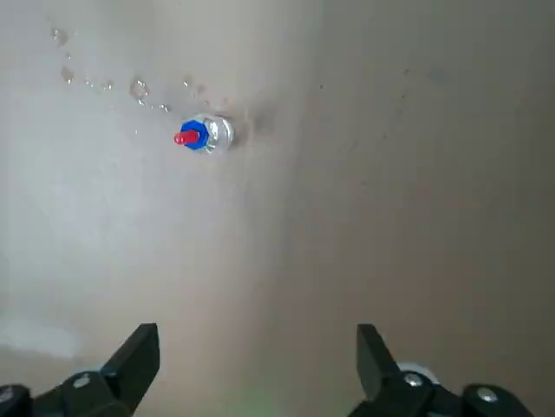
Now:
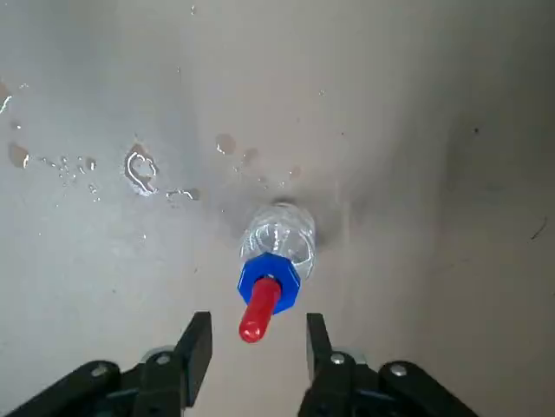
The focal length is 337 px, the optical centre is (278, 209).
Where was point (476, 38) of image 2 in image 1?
[322, 37]
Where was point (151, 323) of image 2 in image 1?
[133, 187]
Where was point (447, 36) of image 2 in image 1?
[308, 34]
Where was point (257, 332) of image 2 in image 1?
[181, 139]
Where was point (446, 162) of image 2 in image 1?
[305, 102]
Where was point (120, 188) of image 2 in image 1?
[125, 101]
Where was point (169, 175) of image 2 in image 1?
[155, 95]
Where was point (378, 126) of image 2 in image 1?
[271, 78]
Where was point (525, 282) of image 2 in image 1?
[346, 177]
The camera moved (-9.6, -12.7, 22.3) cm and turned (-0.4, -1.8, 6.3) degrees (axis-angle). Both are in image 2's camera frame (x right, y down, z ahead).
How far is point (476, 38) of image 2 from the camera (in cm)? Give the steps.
In image 1: (322, 37)
Lens distortion: small
Corrected for the turn = (322, 37) rotated by (0.4, 1.8, -6.3) degrees = (314, 29)
Shift in x = 314 - 476 = -162 px
Pixels from centre = 314 - 278 = 36 px
Depth = (focal length * move right - pixels from centre * move ahead) / shift = (337 * (-9.6) - 36 * 22.3) / (-162) = (-3235.2 - 802.8) / (-162) = -4038 / (-162) = 24.9 cm
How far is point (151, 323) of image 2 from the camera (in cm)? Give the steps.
In image 1: (133, 187)
Lens distortion: small
Corrected for the turn = (133, 187) rotated by (0.4, 1.8, -6.3) degrees = (144, 200)
Shift in y = 200 - 323 = -123 px
Pixels from centre = 200 - 209 = -9 px
Depth = (focal length * move down - pixels from centre * move ahead) / shift = (337 * (-12.7) - (-9) * 22.3) / (-123) = (-4279.9 - (-200.7)) / (-123) = -4079.2 / (-123) = 33.2 cm
